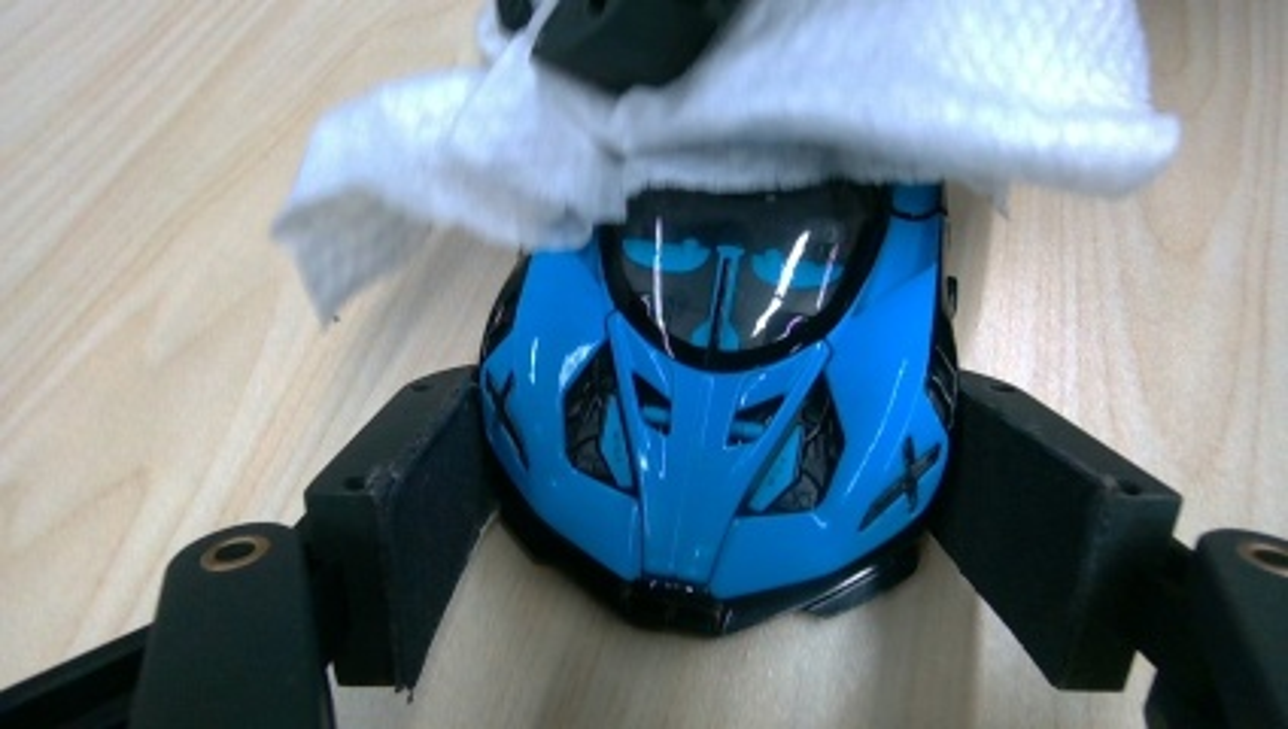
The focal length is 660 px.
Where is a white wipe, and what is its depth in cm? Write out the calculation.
Location: (976, 92)
Endpoints: (297, 181), (1144, 50)
Size in pixels = √((1144 − 297)² + (181 − 50)²) = 857 px
Real size ≈ 10.6 cm
Distance = focal length × real size ÷ size in pixels = 660 × 10.6 ÷ 857 = 8.2 cm
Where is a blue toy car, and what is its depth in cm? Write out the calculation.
Location: (718, 372)
Endpoints: (485, 418), (956, 402)
Size in pixels = √((956 − 485)² + (418 − 402)²) = 471 px
Real size ≈ 5.9 cm
Distance = focal length × real size ÷ size in pixels = 660 × 5.9 ÷ 471 = 8.3 cm
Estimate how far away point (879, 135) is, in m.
0.08
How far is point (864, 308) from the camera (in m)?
0.09
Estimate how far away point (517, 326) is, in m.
0.09
